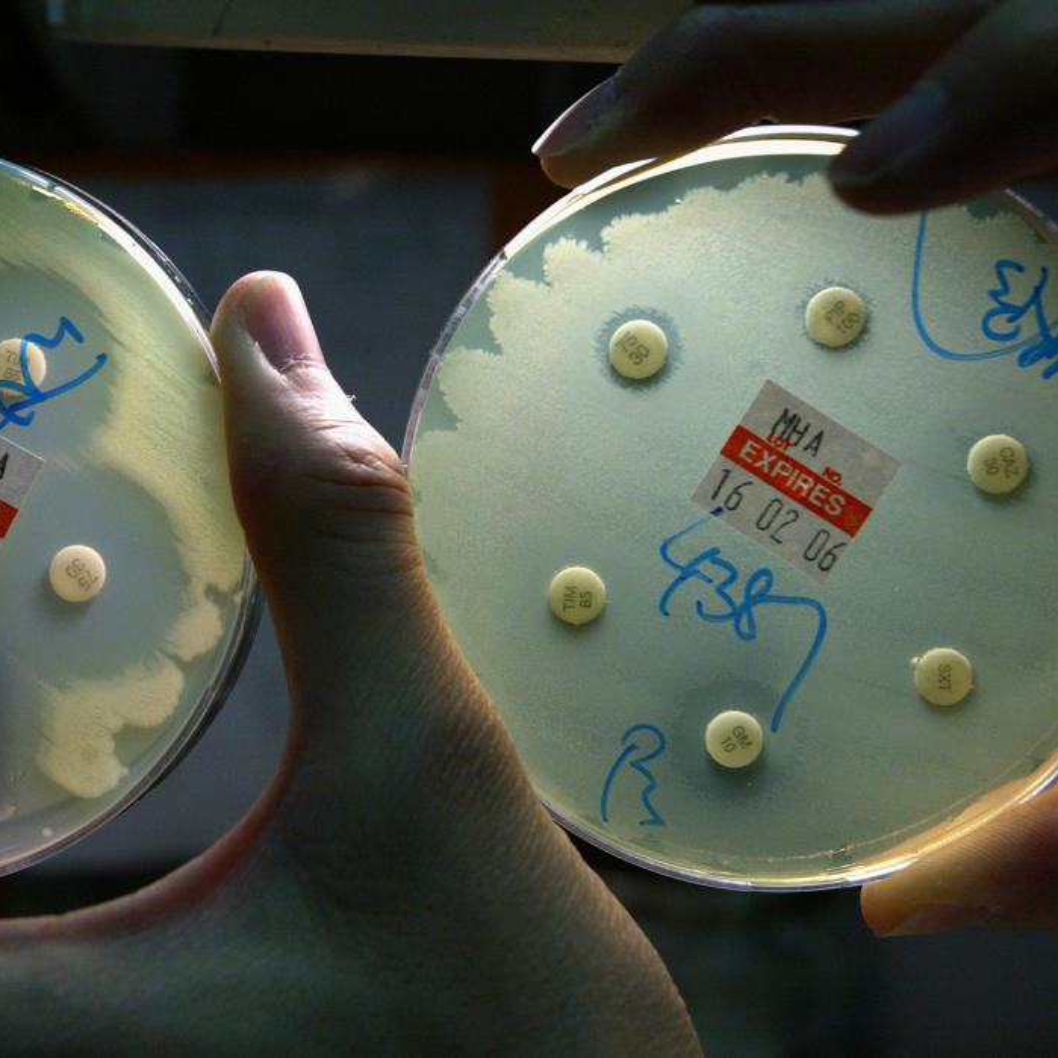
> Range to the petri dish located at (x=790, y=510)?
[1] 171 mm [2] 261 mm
1
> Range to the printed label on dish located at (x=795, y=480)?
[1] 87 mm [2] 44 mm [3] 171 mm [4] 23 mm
3
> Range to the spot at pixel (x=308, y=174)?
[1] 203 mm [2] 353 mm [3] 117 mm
1
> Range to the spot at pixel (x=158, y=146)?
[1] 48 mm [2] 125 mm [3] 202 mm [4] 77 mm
3
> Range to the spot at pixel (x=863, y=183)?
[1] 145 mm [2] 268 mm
1
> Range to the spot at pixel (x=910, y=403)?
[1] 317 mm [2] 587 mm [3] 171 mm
3
